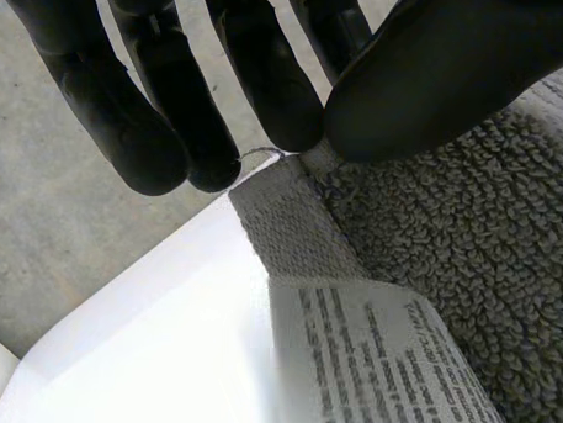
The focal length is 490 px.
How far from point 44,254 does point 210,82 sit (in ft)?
0.857

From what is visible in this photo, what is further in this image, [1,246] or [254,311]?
[1,246]

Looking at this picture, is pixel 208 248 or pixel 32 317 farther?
pixel 32 317

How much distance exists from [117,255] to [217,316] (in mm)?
287

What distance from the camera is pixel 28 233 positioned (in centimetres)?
52.4

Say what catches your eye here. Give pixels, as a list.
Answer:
- white care label (388, 387)
- towel (486, 264)

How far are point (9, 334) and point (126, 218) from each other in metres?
0.184

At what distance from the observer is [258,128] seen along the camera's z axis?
1.798ft

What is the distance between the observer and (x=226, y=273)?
352mm

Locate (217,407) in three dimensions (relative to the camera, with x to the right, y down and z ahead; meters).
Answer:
(-0.030, 0.091, 0.227)

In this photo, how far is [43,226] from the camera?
52.5cm

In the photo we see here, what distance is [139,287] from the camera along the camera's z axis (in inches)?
18.04

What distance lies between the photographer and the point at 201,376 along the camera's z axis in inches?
10.15

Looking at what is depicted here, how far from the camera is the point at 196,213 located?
556mm

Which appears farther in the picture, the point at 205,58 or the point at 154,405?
the point at 205,58

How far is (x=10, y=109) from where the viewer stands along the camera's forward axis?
19.21 inches

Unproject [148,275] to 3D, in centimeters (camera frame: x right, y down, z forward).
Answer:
(-12.9, 6.2, 47.5)
